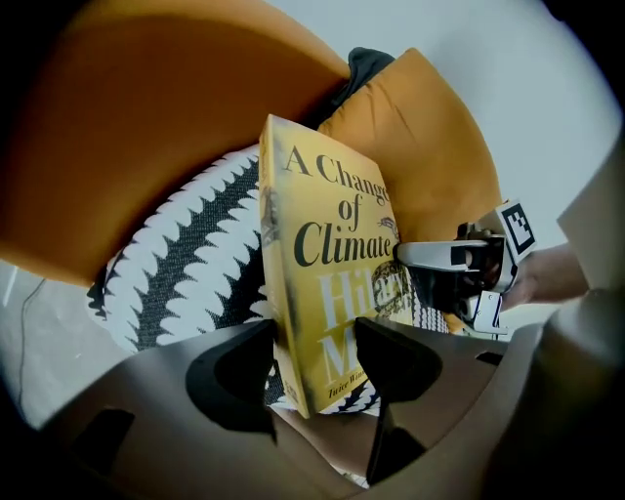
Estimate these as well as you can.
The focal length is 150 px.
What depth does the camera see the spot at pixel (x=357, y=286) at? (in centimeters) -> Its depth is about 10.2 centimeters.
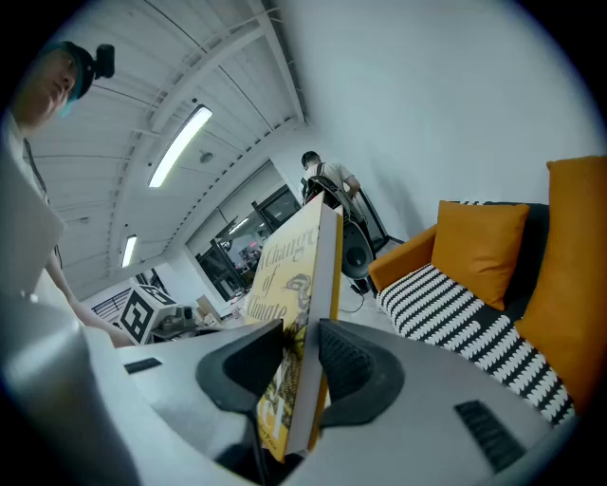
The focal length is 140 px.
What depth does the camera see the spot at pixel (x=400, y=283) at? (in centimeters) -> Its depth is about 71.3 centimeters.
